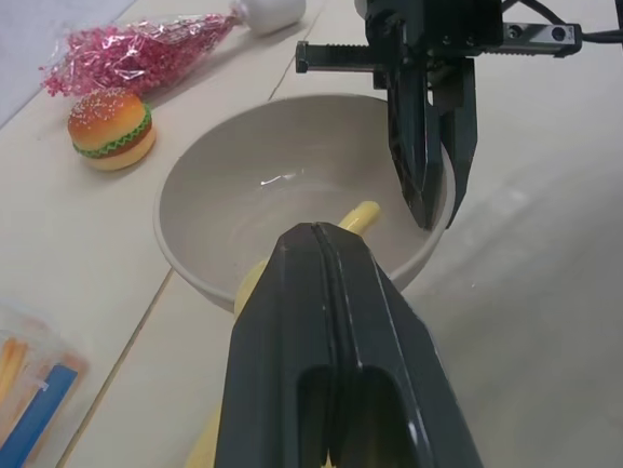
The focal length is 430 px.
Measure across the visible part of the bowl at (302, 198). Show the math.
Physical size ≈ 13.9 cm
Opposite edges: (154, 216), (453, 180)
Size in the image = sqrt((453 - 154)^2 + (216 - 180)^2) = 301 px
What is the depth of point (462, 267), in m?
0.31
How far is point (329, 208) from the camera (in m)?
0.24
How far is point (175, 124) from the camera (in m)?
0.49
